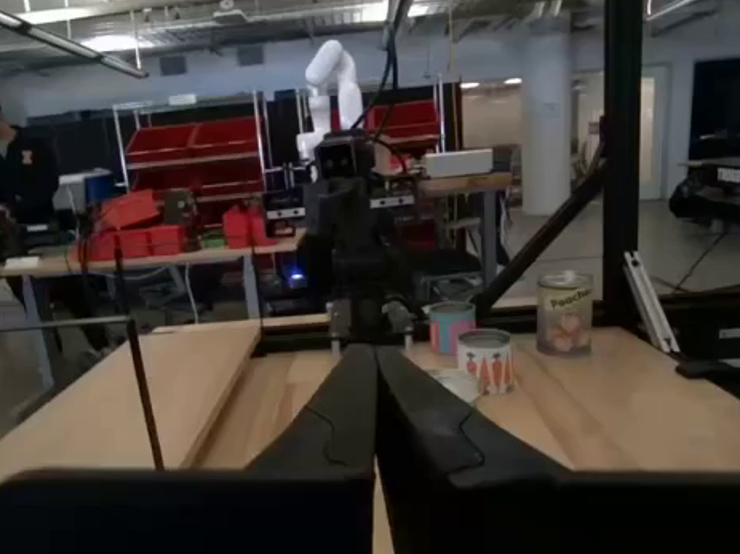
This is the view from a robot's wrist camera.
Input: Which is at less depth: the surface at x=246, y=61 or the surface at x=432, y=222?
Output: surface at x=432, y=222
Input: What's the range from the camera to the surface at x=226, y=170? I need it in meters. Number only.
Output: 3.86
Input: Can you tell how far the surface at x=472, y=120 is from the camera? I need it in meters. Number only.
Output: 4.27
Input: How far from the camera would you say the surface at x=64, y=94 is? I need it in meters. Number only.
Output: 4.21
Input: Quick one: depth of the surface at x=662, y=48? I need it in meters. Number only.
Output: 4.08
